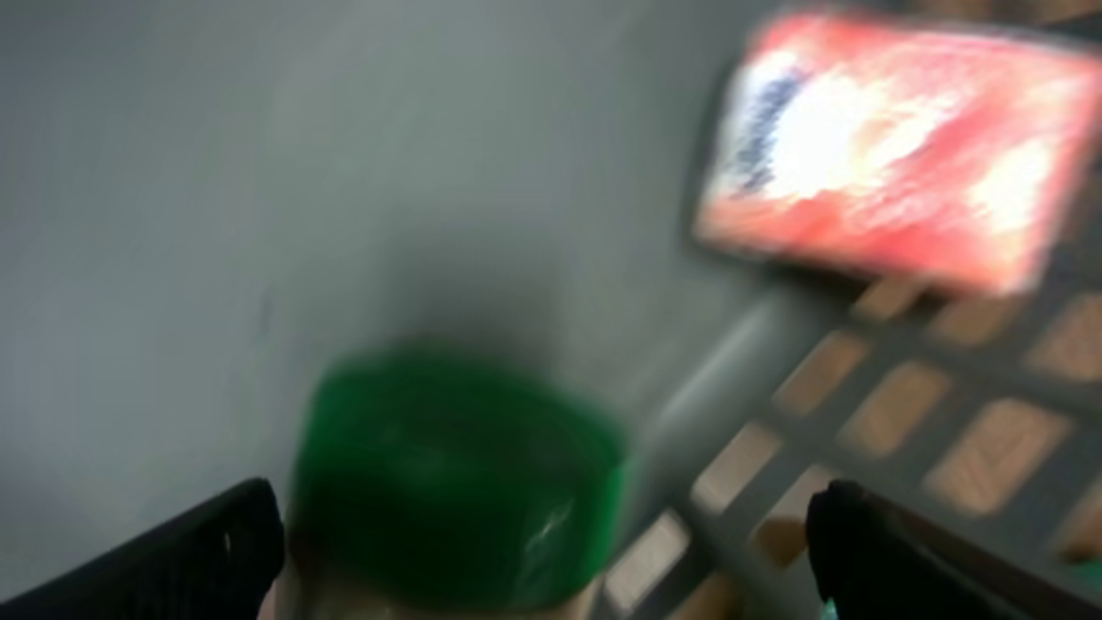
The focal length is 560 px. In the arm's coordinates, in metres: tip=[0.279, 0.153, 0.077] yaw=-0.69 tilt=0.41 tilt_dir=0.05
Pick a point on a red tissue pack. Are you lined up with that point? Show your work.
Red tissue pack: pixel (904, 145)
Where the gripper would land: (481, 400)
Gap right in the image ~ 0.093 m
Gap up in the image ~ 0.066 m
Image right, in the arm's axes = (cos(yaw), sin(yaw)) = (cos(-0.69), sin(-0.69)) = (0.771, -0.637)
Image up, in the arm's axes = (-sin(yaw), cos(yaw)) = (0.637, 0.771)
Move = gap right * image right + gap up * image up = 0.093 * (0.771, -0.637) + 0.066 * (0.637, 0.771) = (0.114, -0.008) m
Goal = tip + move = (0.279, 0.153) + (0.114, -0.008) = (0.393, 0.145) m
Length of the move = sqrt(0.114**2 + (-0.008)**2) = 0.114 m
Lined up (within 0.02 m)? 0.114 >= 0.02, so no
